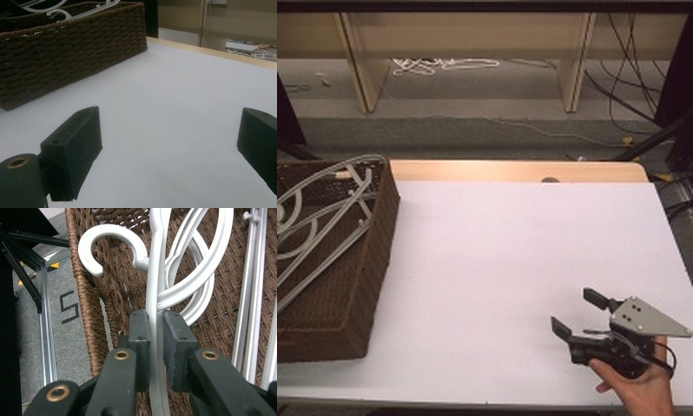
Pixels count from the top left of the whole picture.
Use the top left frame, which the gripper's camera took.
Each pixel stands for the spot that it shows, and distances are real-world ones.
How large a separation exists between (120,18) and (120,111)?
0.827 feet

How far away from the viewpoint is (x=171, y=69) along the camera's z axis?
426 millimetres

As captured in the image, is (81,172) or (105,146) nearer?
(81,172)

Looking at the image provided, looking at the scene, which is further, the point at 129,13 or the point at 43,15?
the point at 43,15

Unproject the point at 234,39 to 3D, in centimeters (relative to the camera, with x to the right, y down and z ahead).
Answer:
(85.1, -57.4, 160.9)

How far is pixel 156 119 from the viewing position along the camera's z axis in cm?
28.8

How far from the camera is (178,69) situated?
420mm

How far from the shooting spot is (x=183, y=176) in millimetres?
206

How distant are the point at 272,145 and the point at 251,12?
174.4 cm

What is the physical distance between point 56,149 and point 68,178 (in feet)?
0.037

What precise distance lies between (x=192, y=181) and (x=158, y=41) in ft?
1.611

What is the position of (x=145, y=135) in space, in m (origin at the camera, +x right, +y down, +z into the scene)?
(0.009, 0.044, 0.264)

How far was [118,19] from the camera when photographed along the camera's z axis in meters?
0.444

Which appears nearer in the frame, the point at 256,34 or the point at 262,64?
the point at 262,64

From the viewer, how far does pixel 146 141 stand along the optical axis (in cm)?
25.4

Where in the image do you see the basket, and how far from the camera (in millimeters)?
(56, 48), 371 millimeters

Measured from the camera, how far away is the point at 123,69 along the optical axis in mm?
447

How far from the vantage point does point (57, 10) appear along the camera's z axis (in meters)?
0.537
